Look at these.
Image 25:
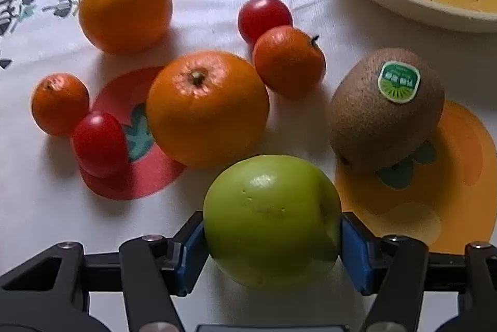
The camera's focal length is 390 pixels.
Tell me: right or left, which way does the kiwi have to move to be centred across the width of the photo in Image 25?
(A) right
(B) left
(B)
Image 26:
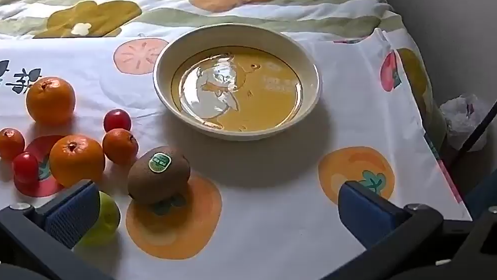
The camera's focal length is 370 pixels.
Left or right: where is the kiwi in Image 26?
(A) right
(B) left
(B)
